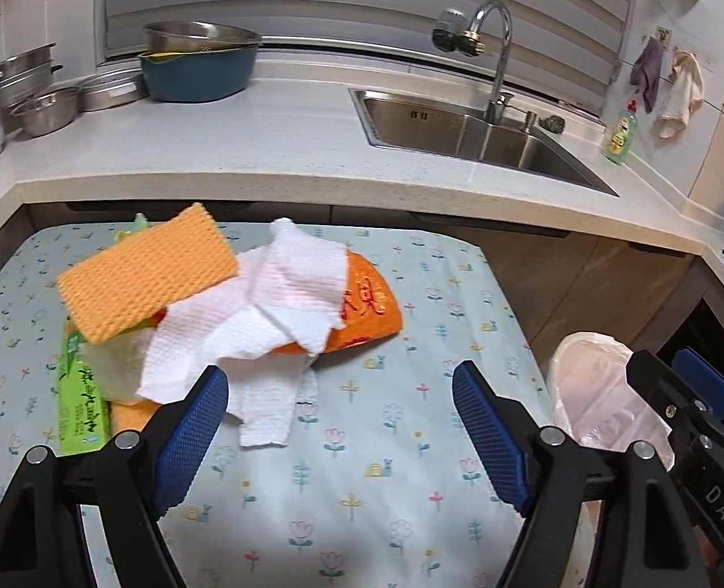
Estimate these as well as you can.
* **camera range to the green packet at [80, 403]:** 0.203 metres.
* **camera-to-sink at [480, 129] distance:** 0.837 metres.
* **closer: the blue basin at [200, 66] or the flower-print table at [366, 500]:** The flower-print table.
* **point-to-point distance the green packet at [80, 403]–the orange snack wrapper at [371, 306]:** 0.259 metres.
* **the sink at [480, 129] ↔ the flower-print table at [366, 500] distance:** 0.908 metres.
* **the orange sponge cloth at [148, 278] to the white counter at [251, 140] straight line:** 0.339 metres.
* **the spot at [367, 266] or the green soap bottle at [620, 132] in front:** The spot at [367, 266].
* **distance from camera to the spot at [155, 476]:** 0.063 metres.
